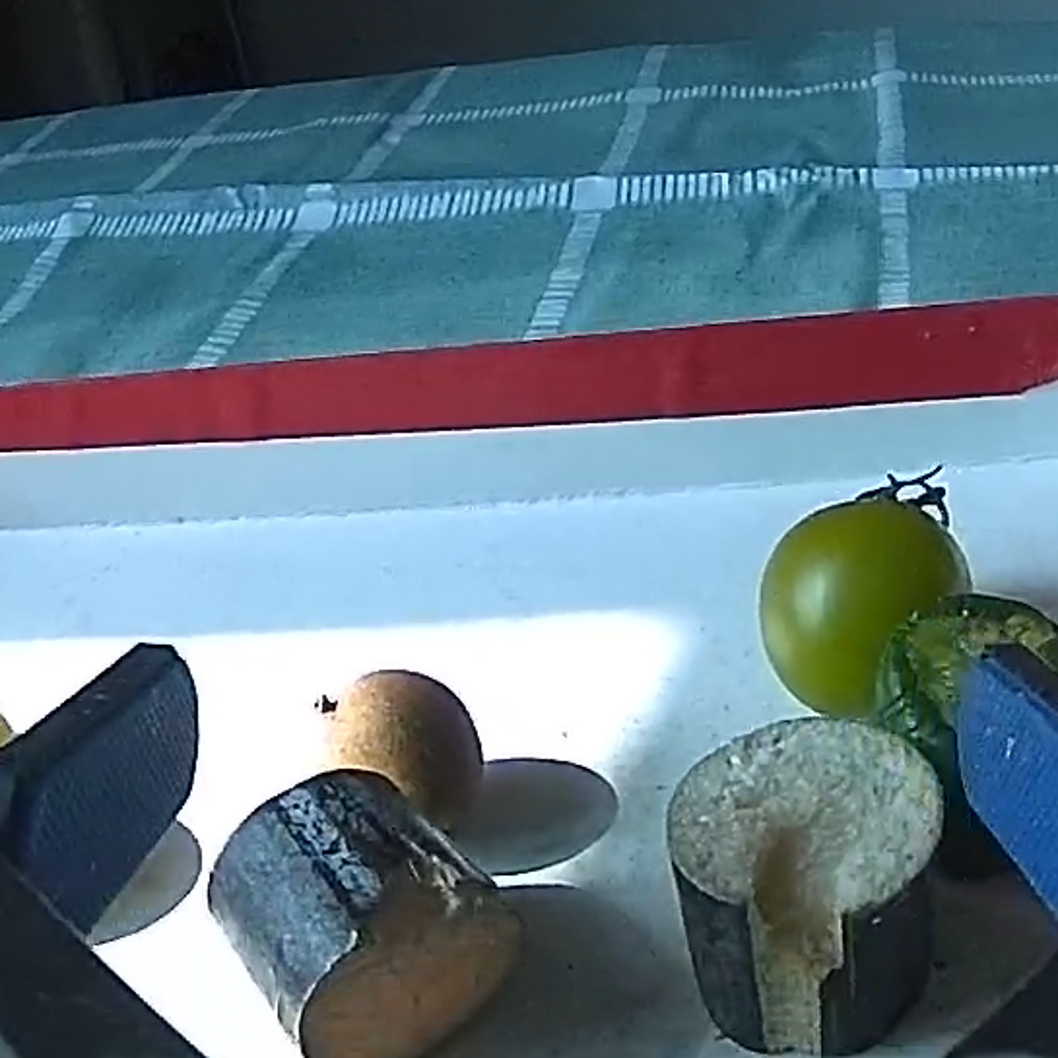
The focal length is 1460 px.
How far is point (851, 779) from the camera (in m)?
0.175
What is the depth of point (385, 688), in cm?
21.5
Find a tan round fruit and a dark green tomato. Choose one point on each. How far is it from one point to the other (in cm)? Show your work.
Tan round fruit: pixel (406, 728), depth ≈ 21.0 cm
Dark green tomato: pixel (849, 571), depth ≈ 21.8 cm
Difference in the image plane ≈ 7.1 cm
Depth difference = 21.8 - 21.0 = 0.8 cm
Total distance = √(difference in the image plane² + depth difference²) = √(7.1² + 0.8²) = 7.1 cm
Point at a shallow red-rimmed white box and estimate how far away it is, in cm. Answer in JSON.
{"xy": [548, 529], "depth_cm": 28.6}
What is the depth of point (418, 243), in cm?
43.1
